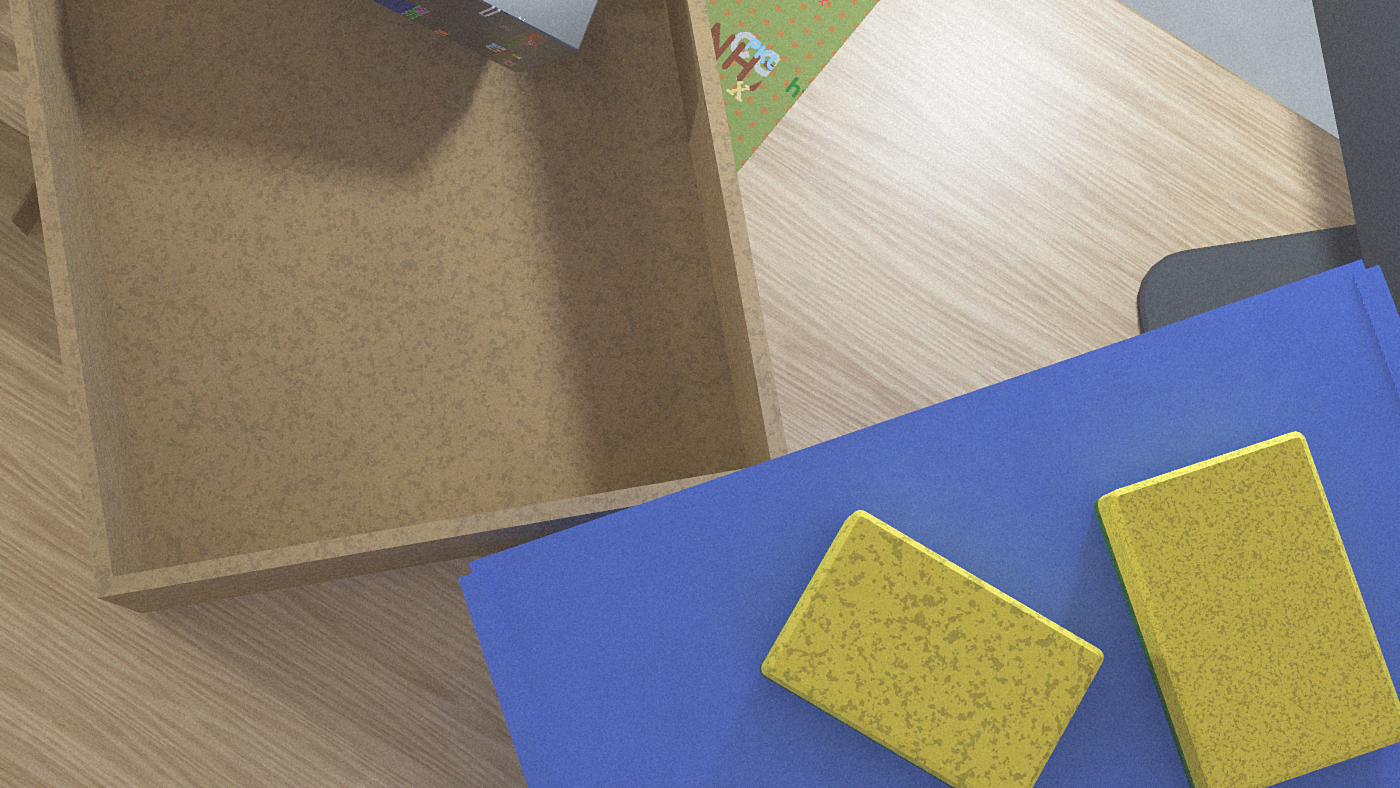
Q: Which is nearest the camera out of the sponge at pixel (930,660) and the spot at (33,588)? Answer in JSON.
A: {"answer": "sponge at pixel (930,660)"}
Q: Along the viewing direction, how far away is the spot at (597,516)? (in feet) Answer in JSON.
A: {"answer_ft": 3.8}
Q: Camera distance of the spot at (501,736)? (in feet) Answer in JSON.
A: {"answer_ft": 4.0}
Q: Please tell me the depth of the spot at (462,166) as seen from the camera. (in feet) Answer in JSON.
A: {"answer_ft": 4.1}
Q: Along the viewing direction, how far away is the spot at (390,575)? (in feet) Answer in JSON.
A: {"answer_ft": 4.1}
